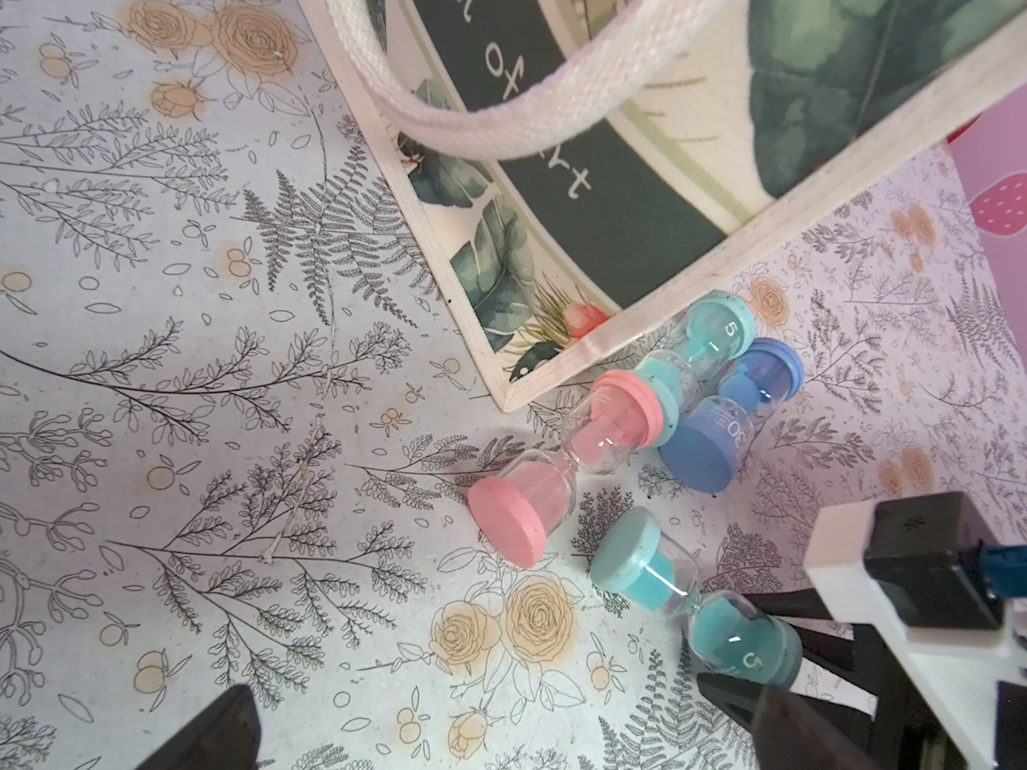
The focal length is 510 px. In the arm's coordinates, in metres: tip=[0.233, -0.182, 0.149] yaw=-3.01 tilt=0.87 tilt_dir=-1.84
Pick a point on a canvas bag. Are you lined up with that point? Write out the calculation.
Canvas bag: pixel (583, 201)
Going straight down, the gripper lands at: (377, 642)
Error right in the image ≈ 0.047 m
Error up in the image ≈ 0.150 m
Image right, in the arm's axes = (cos(yaw), sin(yaw)) = (cos(-3.01), sin(-3.01)) = (-0.991, -0.131)
Image up, in the arm's axes = (-sin(yaw), cos(yaw)) = (0.131, -0.991)
Move = error right × image right + error up × image up = 0.047 × (-0.991, -0.131) + 0.150 × (0.131, -0.991) = (-0.027, -0.155) m
New position = tip + move = (0.233, -0.182) + (-0.027, -0.155) = (0.206, -0.337) m
Length of the move = √((-0.027)² + (-0.155)²) = 0.157 m
Lined up (within 0.02 m)? 0.157 ≥ 0.02, so no
